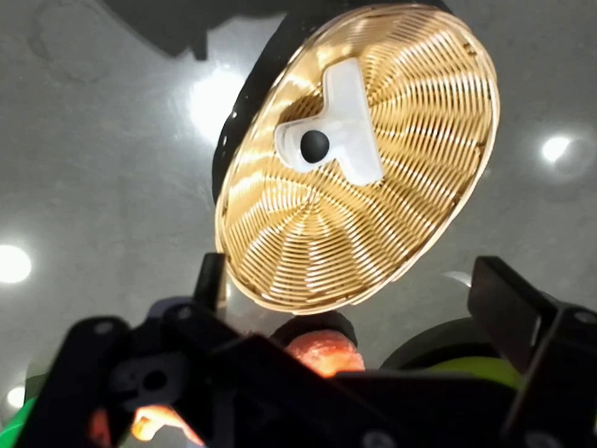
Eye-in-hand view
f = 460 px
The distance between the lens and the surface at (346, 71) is 12.3 in.
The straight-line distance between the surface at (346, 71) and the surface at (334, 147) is 2.0 in.
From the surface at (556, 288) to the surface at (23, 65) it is 19.5 in.
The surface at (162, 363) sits 4.3 in from the camera.
